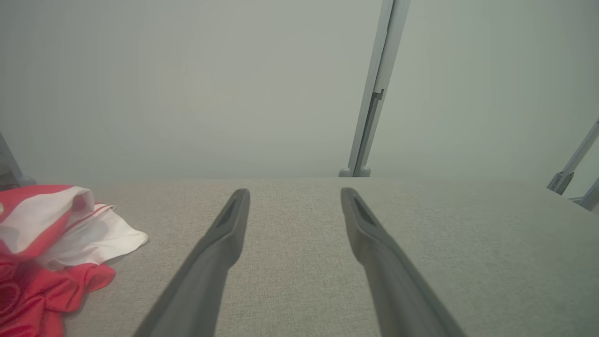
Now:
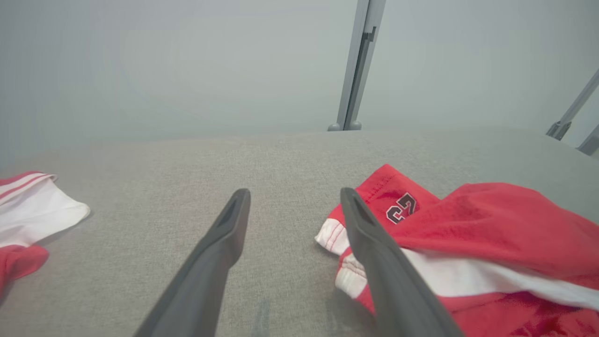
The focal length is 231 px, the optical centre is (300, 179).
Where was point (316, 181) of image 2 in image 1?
[333, 223]
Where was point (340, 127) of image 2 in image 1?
[351, 173]
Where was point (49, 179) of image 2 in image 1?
[110, 209]
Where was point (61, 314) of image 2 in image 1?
[129, 323]
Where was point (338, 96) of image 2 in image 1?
[350, 144]
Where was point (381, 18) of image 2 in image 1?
[388, 82]
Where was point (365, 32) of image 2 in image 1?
[374, 92]
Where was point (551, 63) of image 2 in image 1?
[547, 120]
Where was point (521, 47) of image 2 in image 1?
[516, 106]
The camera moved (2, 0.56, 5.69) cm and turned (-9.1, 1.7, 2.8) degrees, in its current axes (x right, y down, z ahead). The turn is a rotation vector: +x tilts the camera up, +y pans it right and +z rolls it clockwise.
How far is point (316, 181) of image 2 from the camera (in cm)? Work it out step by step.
Match in image 1: (333, 223)
Lens distortion: small
With the camera's turn undone = (333, 223) rotated by (9.1, -1.7, -2.8) degrees = (327, 184)
Disparity in x = 327 - 316 = 11 px
Pixels from centre = 327 - 300 = 27 px
Depth = (focal length * move right - pixels from centre * move ahead) / disparity = (231 * 2 - 27 * 5.69) / 11 = (462 - 153.63) / 11 = 308.37 / 11 = 28.0 cm
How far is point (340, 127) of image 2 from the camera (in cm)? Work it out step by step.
Match in image 1: (351, 173)
Lens distortion: small
With the camera's turn undone = (351, 173) rotated by (9.1, -1.7, -2.8) degrees = (343, 134)
Disparity in y = 134 - 127 = 7 px, too small to triangulate
Estimated depth ~ 73.5 cm
